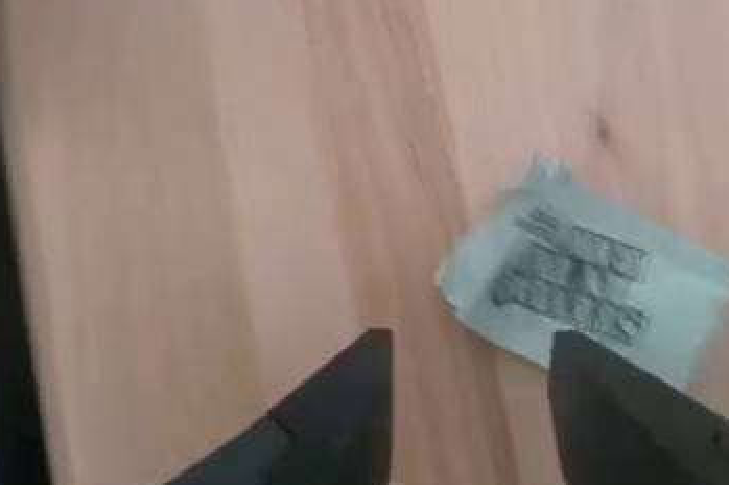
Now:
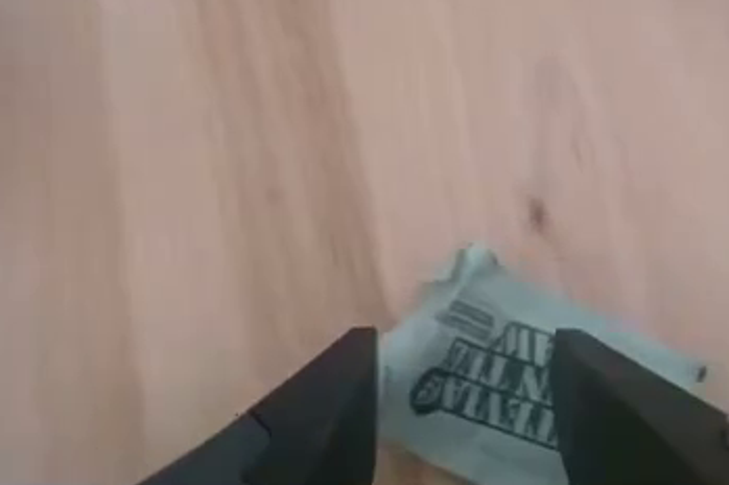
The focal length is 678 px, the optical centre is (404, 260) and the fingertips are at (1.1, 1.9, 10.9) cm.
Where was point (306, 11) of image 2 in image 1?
out of view
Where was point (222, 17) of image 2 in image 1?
out of view
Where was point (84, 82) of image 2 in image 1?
[177, 0]
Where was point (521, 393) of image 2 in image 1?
[585, 291]
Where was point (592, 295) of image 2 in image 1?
[650, 203]
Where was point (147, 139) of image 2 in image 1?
[239, 57]
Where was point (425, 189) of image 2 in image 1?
[500, 105]
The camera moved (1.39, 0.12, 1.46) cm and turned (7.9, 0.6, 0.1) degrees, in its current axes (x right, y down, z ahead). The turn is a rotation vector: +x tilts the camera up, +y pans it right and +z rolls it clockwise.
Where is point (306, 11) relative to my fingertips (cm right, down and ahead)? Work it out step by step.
Match in image 1: out of view, so can't triangulate
Depth by eye ≈ 13.4 cm
Right of the camera = (x − centre x) × depth / focal length = (306 − 404) × 13.4 / 678 = -1.9 cm
Down from the camera = (y − centre y) × depth / focal length = (11 − 260) × 13.4 / 678 = -4.9 cm
From the fingertips = (right, down, depth) − fingertips = (-1.9, -4.9, 13.4) − (1.1, 1.9, 10.9) = (-3.0, -6.8, 2.5) cm
Would the fingertips close on that exact spot? no
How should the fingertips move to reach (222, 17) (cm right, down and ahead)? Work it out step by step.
Match in image 1: out of view, so can't triangulate
Depth by eye ≈ 13.6 cm
Right of the camera = (x − centre x) × depth / focal length = (222 − 404) × 13.6 / 678 = -3.7 cm
Down from the camera = (y − centre y) × depth / focal length = (17 − 260) × 13.6 / 678 = -4.9 cm
From the fingertips = (right, down, depth) − fingertips = (-3.7, -4.9, 13.6) − (1.1, 1.9, 10.9) = (-4.8, -6.8, 2.7) cm
Would the fingertips close on that exact spot? no
